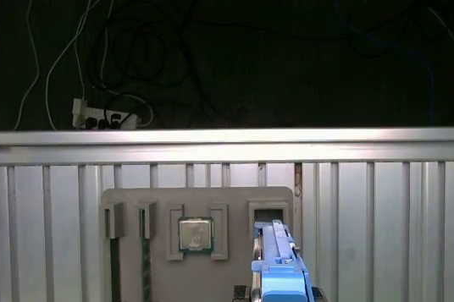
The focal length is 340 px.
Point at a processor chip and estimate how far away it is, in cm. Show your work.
Location: (195, 235)
Endpoints: (195, 216), (195, 252)
Size in the image = 252 − 216 = 36 px
True size ≈ 3.8 cm
Distance = focal length × true size ÷ size in the image = 340 × 3.8 ÷ 36 = 35.9 cm
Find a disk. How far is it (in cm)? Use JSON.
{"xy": [280, 293], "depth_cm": 12.8}
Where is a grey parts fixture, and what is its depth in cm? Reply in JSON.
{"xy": [157, 283], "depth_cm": 36.4}
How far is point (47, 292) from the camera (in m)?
0.372
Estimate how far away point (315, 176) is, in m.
0.371
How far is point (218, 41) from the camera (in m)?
1.187
